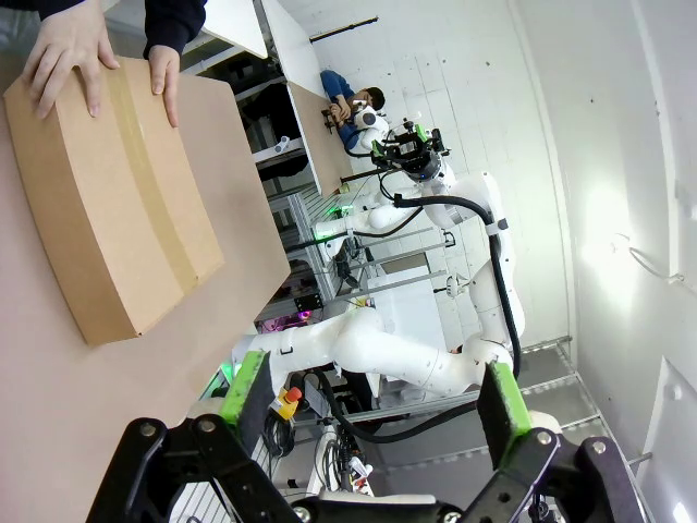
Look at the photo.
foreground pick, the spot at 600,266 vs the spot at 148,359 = The spot at 148,359
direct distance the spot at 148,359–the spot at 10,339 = 23.9 cm
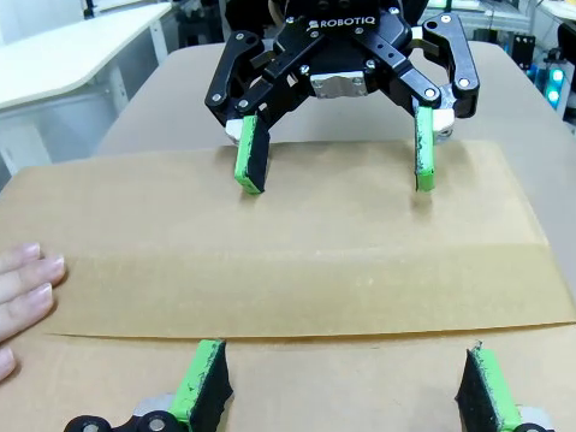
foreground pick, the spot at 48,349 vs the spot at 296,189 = The spot at 48,349
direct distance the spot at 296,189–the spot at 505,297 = 12.5 cm
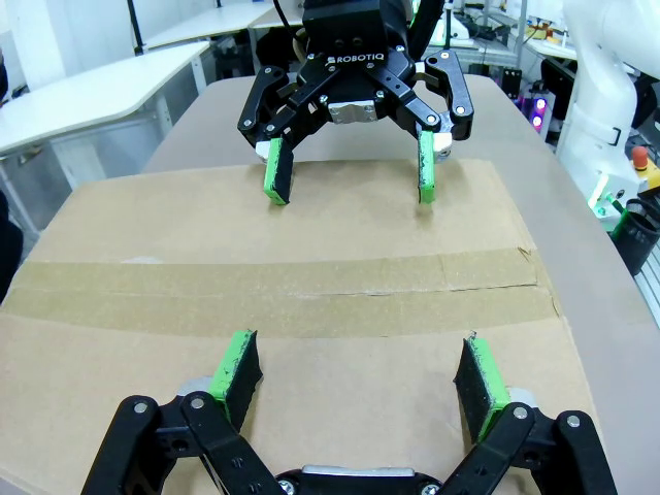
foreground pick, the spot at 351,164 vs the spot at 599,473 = The spot at 599,473
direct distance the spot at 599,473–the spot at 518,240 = 15.9 cm
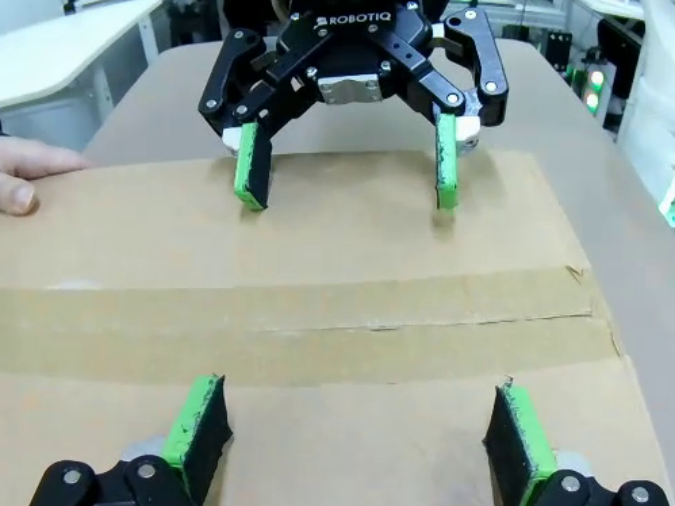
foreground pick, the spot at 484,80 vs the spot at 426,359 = The spot at 426,359
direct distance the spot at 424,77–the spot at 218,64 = 10.8 cm
